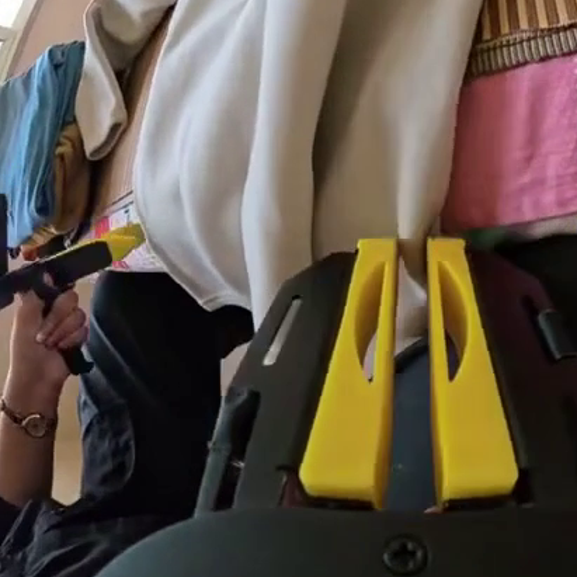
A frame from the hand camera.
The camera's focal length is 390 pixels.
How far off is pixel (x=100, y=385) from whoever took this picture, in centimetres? About 53.5 cm
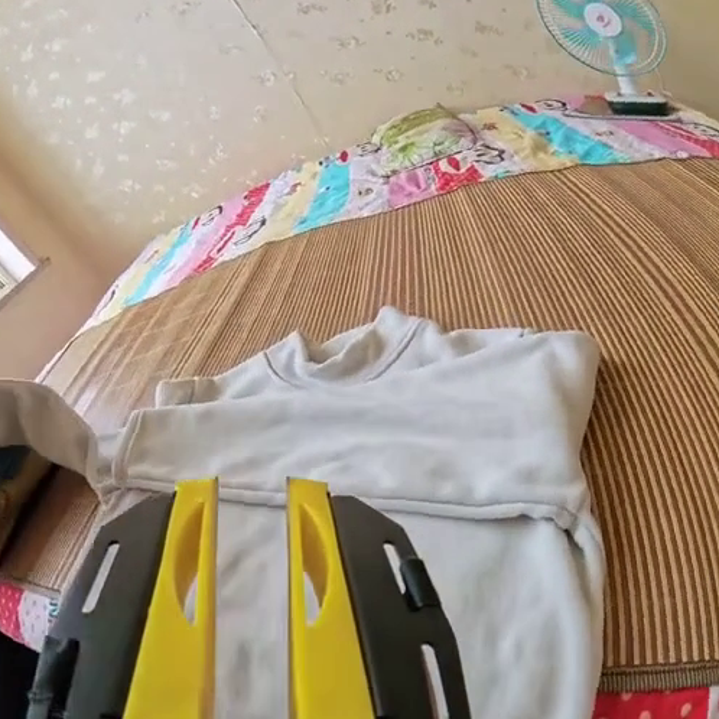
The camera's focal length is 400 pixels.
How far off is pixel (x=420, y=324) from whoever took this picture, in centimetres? About 43.3 cm
